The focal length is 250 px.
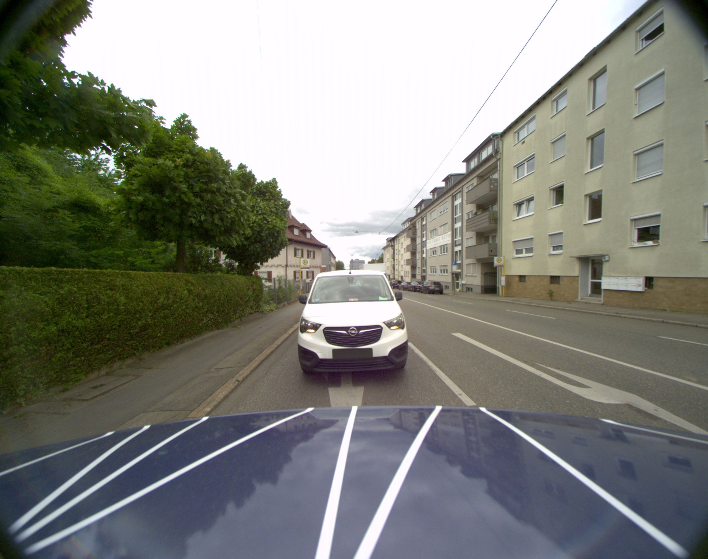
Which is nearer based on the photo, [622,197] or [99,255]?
[99,255]

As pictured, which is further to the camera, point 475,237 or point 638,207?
point 475,237

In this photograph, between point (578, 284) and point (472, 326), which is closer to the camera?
point (472, 326)

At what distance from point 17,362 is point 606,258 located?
62.5 ft

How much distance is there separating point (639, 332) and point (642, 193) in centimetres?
773

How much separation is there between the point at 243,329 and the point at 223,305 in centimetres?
124

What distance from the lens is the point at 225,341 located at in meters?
6.61

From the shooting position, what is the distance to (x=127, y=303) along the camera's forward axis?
414cm

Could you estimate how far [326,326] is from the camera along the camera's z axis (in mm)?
3731

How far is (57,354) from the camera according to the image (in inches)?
124

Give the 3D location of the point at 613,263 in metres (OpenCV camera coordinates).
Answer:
(12.59, -0.93, 12.14)

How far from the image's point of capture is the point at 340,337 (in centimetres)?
353

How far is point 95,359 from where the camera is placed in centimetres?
370

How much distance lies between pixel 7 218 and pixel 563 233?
23237 millimetres

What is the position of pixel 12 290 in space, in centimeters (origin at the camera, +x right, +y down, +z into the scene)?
(-392, 10, 284)

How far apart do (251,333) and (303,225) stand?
28.8m

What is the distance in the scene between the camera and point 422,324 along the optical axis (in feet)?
28.9

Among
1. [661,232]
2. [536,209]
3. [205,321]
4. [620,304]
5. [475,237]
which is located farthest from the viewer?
[475,237]

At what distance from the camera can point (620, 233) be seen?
38.6 feet

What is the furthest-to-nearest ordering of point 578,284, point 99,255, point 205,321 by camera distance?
point 578,284 > point 99,255 > point 205,321

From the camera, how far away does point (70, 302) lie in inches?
131

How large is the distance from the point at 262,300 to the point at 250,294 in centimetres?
155

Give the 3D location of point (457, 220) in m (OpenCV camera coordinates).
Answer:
(12.40, -7.50, 30.22)
